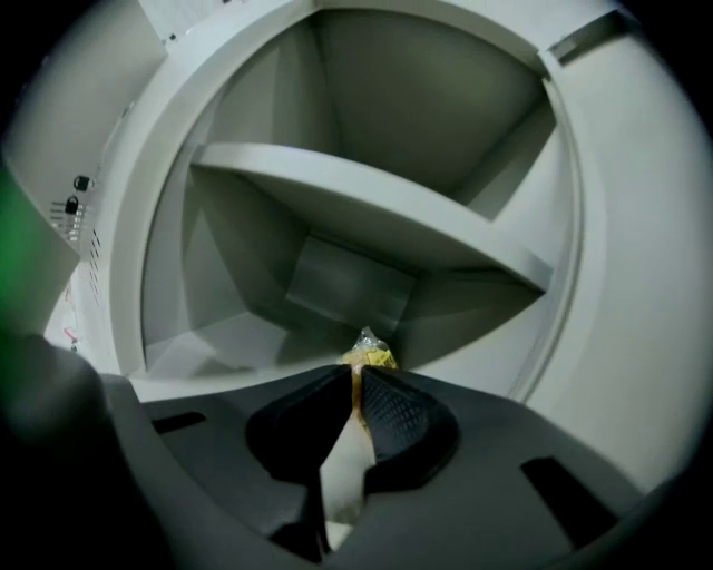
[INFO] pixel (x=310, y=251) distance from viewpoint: 45 centimetres
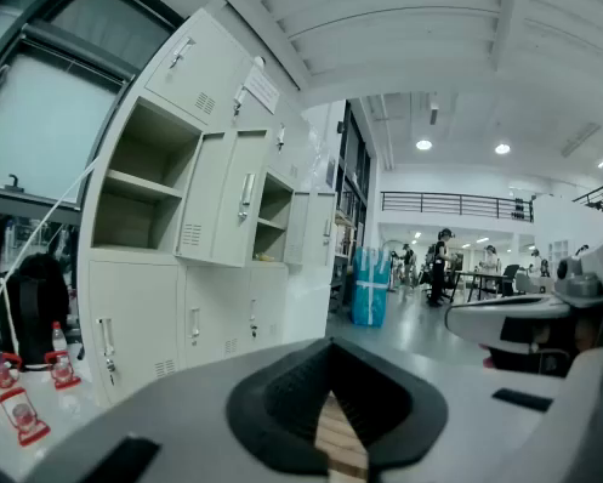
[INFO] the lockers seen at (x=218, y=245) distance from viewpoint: 50 centimetres
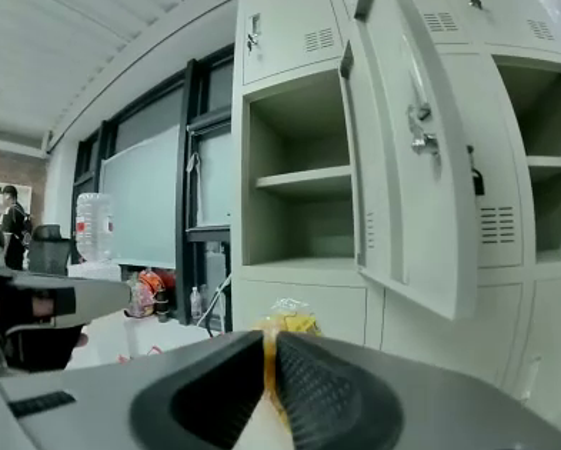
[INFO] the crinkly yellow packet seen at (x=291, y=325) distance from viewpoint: 13 centimetres
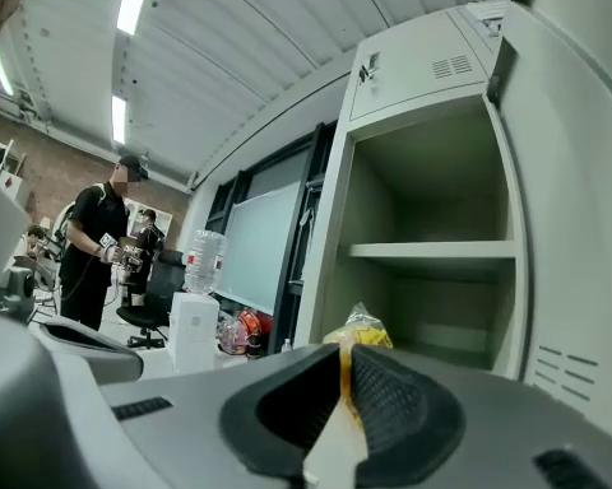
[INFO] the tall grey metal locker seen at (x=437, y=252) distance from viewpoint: 21 centimetres
